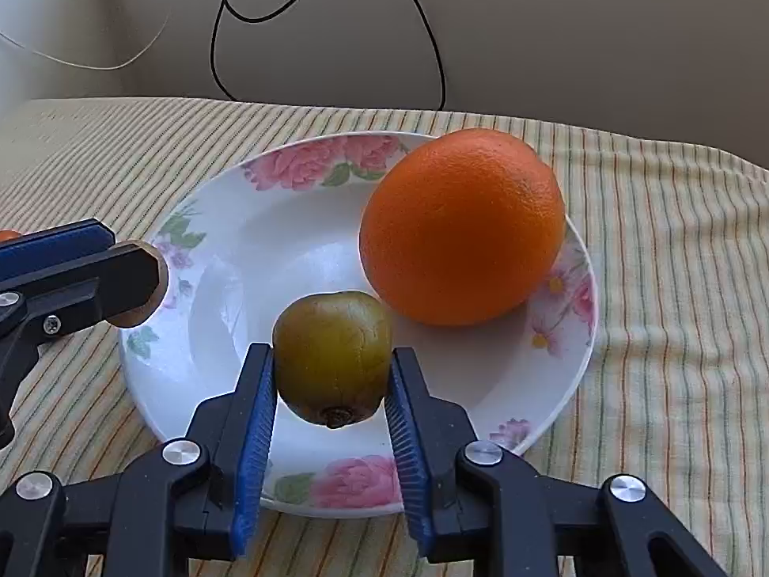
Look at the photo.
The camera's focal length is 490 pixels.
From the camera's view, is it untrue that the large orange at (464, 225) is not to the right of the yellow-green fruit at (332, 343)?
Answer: yes
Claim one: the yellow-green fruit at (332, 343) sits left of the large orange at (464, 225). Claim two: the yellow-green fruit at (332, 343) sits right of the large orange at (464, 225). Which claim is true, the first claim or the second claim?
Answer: the first claim
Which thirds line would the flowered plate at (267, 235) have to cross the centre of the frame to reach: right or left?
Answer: right
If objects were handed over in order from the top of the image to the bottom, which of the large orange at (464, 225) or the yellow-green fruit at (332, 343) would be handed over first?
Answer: the large orange
